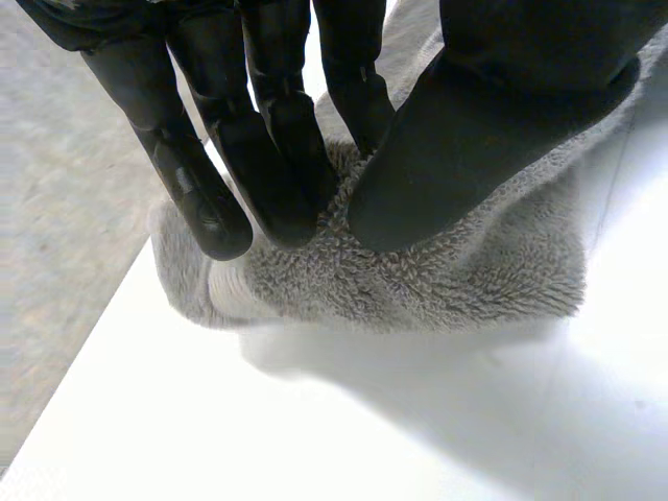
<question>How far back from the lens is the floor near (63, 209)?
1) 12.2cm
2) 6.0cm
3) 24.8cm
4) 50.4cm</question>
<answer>4</answer>
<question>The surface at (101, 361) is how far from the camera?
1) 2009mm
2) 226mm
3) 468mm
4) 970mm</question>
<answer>3</answer>
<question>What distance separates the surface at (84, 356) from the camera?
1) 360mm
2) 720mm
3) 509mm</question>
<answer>3</answer>
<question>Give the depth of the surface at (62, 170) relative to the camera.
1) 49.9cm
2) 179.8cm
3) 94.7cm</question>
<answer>1</answer>
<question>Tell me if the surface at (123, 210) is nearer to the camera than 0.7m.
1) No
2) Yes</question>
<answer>2</answer>
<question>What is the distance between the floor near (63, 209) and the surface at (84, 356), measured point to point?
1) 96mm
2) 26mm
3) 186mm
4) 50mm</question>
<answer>3</answer>
